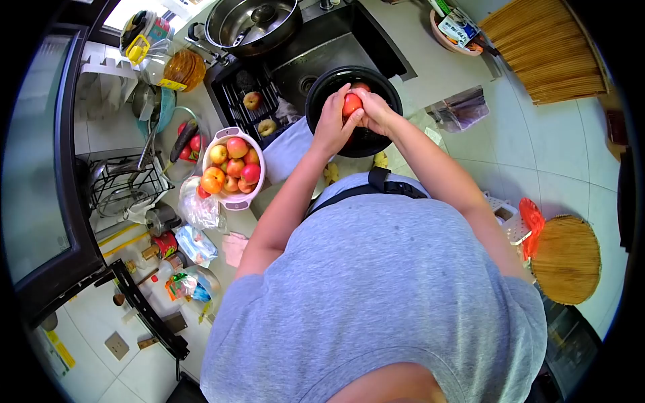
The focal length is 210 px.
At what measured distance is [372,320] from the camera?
154 mm

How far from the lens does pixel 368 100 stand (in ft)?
1.204

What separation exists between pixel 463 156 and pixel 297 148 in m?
1.157

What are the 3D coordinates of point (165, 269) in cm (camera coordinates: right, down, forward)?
(-64.9, 29.6, 66.0)

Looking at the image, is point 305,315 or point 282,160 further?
point 282,160

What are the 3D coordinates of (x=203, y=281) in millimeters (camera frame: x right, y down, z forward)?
(-488, 347, 725)

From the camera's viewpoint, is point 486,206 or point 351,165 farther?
point 351,165

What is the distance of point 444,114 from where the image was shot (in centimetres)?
65.0

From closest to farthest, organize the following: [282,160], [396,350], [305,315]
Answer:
[396,350] → [305,315] → [282,160]

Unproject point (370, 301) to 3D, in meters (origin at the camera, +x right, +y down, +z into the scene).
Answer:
(0.046, 0.092, 0.166)

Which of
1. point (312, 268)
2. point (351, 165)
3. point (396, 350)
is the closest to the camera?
point (396, 350)

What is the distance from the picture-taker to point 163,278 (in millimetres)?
644

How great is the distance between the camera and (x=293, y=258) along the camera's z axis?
0.215m

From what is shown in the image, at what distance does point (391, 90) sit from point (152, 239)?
1048mm

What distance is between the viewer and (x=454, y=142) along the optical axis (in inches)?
44.01

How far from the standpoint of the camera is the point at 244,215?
737 mm

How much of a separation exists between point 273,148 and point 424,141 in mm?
462

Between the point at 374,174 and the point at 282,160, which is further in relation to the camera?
the point at 282,160

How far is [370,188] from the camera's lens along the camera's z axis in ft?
1.160

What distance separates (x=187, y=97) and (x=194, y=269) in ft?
2.371

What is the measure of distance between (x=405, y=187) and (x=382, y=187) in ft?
0.143

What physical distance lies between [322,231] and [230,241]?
0.631 metres

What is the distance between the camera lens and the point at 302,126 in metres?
0.611
